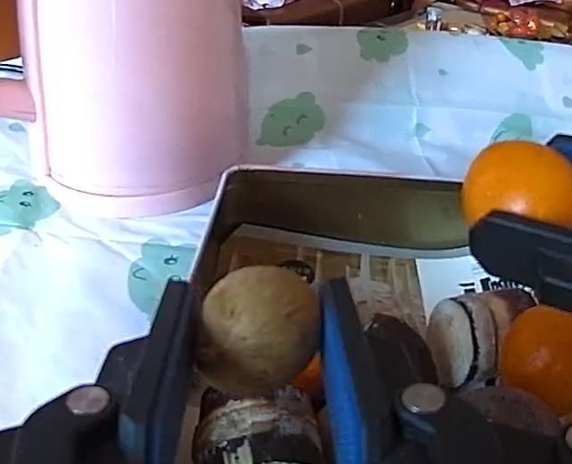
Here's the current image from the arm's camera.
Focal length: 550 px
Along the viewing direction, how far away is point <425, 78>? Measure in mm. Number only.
414

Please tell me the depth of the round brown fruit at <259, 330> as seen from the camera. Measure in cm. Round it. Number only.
10

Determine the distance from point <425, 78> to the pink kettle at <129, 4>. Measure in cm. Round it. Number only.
25

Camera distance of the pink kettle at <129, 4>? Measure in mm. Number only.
247

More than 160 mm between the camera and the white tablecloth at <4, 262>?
yes

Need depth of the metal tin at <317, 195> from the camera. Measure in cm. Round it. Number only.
27

